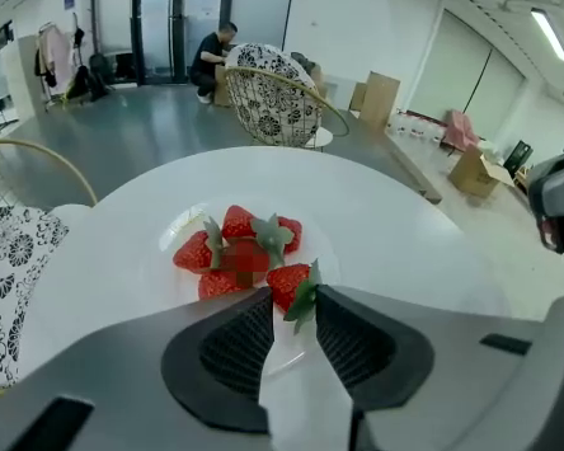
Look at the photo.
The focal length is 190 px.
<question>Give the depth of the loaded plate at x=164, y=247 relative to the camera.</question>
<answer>0.157 meters.</answer>
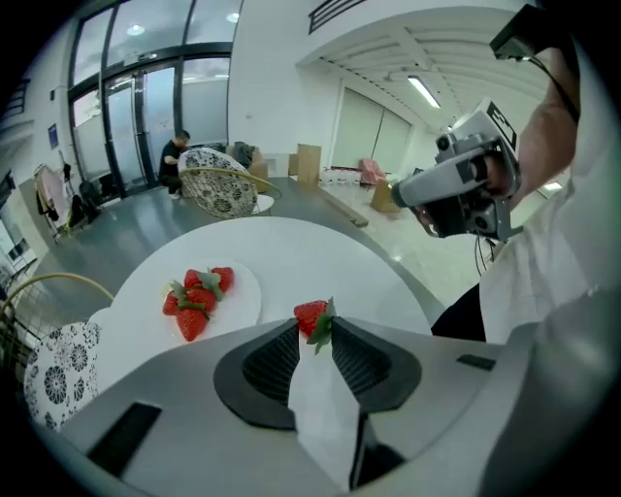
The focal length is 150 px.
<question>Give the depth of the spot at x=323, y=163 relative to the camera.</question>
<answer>3.318 meters.</answer>
